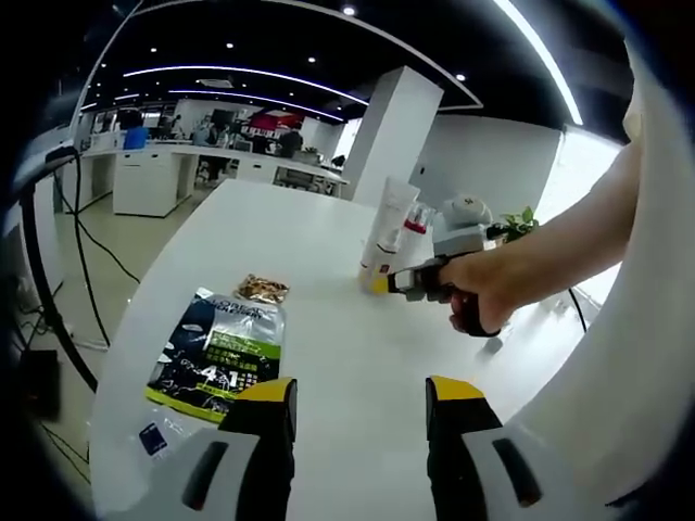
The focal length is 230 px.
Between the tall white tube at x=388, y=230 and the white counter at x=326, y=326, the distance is 7 inches.
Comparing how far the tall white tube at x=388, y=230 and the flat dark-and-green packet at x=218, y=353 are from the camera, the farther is the tall white tube.
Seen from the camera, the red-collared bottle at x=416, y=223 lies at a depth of 14 inches.
